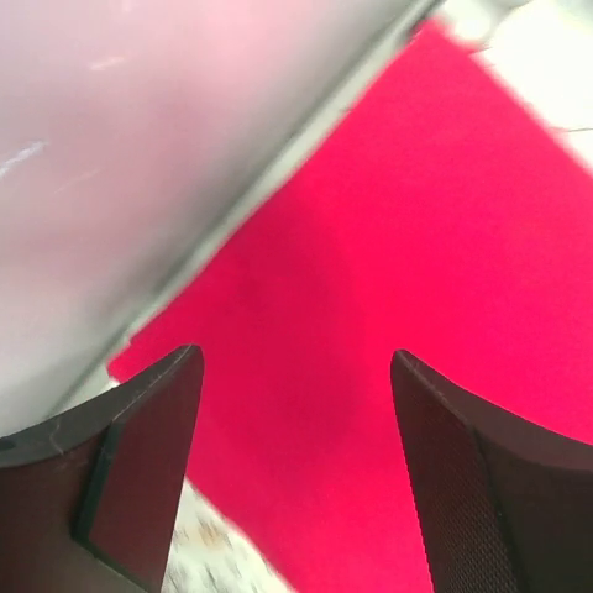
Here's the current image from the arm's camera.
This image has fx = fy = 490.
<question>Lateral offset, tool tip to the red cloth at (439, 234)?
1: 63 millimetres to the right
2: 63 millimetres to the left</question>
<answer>1</answer>
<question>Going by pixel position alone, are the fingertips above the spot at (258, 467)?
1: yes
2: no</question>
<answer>1</answer>
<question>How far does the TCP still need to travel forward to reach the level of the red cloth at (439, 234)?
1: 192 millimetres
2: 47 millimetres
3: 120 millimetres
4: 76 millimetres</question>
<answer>4</answer>
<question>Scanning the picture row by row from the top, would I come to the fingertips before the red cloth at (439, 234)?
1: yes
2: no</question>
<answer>2</answer>
